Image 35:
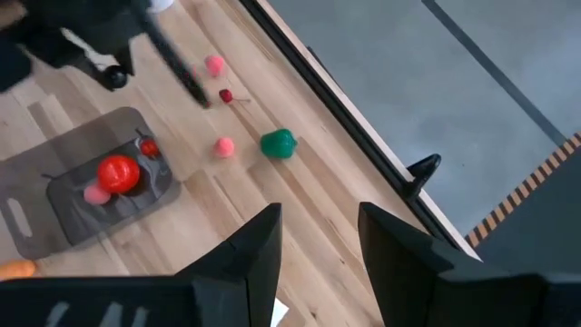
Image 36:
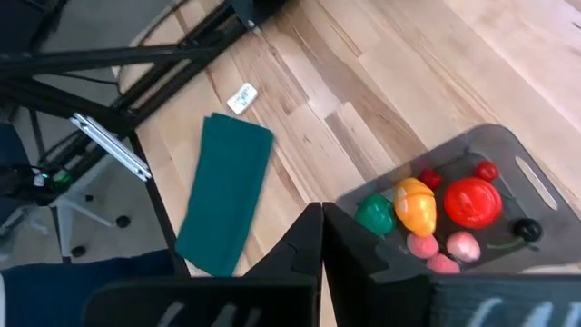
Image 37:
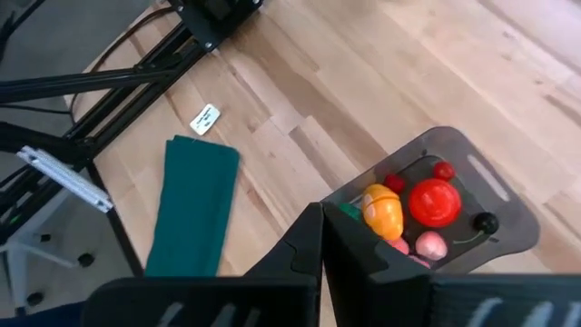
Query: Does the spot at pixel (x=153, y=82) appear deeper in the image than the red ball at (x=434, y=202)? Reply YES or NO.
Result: YES
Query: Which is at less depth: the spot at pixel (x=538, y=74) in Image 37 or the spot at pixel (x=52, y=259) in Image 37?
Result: The spot at pixel (x=538, y=74) in Image 37
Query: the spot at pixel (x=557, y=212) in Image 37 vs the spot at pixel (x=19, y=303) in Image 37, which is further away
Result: The spot at pixel (x=19, y=303) in Image 37
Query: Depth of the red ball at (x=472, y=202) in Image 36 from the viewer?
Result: 30.7 cm
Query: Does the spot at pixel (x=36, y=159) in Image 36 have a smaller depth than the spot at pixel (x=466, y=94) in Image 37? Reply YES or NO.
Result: NO
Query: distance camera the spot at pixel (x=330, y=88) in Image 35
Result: 52.6 cm
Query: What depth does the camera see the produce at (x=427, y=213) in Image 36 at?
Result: 31.7 cm
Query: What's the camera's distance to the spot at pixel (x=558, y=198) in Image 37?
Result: 32.6 cm
